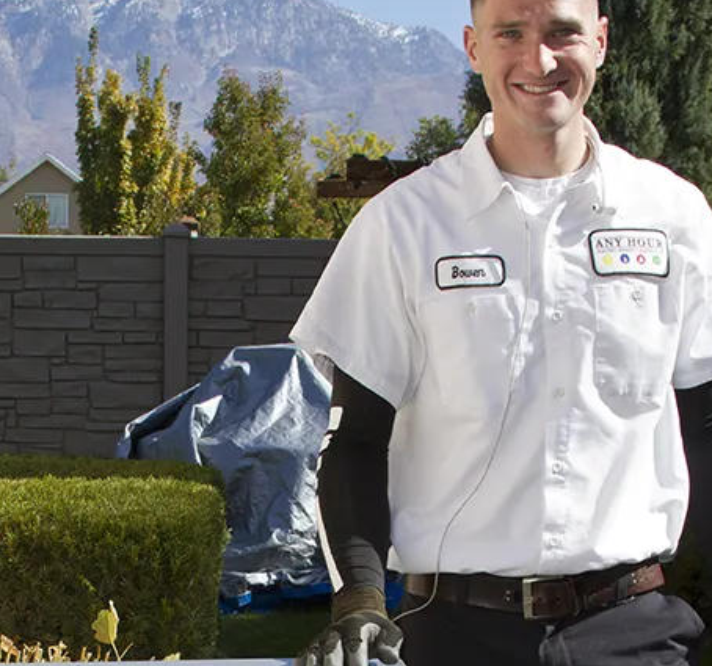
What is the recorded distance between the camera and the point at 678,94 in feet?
44.4

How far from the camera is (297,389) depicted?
873 centimetres

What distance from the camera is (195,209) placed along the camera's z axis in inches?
1461

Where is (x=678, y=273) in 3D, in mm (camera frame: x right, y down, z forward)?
(487, -90, 2564)

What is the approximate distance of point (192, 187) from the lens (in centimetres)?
3550

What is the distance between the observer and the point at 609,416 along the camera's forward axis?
246 centimetres

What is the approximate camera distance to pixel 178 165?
3508 centimetres

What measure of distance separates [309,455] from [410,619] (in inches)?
233

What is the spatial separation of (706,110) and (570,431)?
37.6ft

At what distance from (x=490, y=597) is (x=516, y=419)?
0.27 metres

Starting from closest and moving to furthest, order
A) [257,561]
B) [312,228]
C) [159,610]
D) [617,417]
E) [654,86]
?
[617,417], [159,610], [257,561], [654,86], [312,228]

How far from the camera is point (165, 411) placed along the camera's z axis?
883 cm

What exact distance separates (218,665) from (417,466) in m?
0.51

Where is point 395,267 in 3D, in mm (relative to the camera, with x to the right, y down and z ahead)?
(60, -99, 2534)

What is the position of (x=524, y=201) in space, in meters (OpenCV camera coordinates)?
(0.25, -0.20, 2.55)

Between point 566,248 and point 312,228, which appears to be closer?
point 566,248

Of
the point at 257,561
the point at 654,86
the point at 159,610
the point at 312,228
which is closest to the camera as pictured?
the point at 159,610

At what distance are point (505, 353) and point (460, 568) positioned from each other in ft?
1.07

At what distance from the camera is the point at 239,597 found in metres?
8.25

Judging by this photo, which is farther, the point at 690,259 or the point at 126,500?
the point at 126,500

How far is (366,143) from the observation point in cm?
3934

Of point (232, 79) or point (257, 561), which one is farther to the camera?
point (232, 79)

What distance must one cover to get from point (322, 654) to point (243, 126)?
108ft
